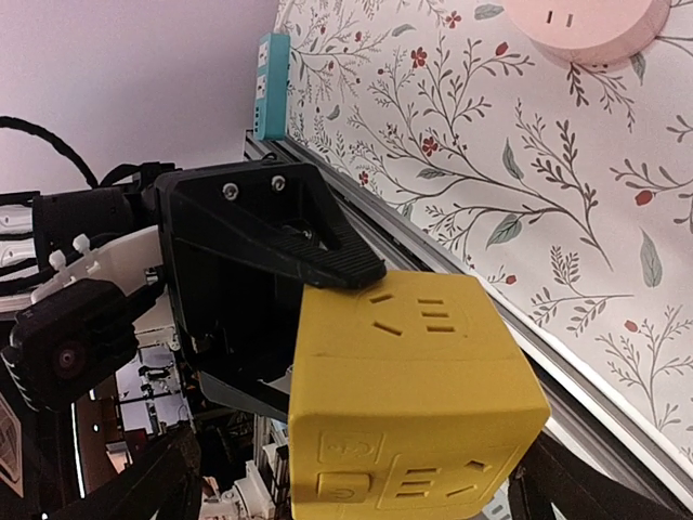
Query: If the yellow cube at 419,405 were pulled directly toward the round pink socket hub at 580,31, would it move to the right or left in the image?
Result: Right
Query: Which way would a fan aimed from the yellow cube at 419,405 at the round pink socket hub at 580,31 push the air, left or right as seen by the camera?
Result: Right
Query: Trimming the image upward from its lower edge, which of the yellow cube at 419,405 or the round pink socket hub at 580,31 is the last to be trimmed off?
Result: The round pink socket hub
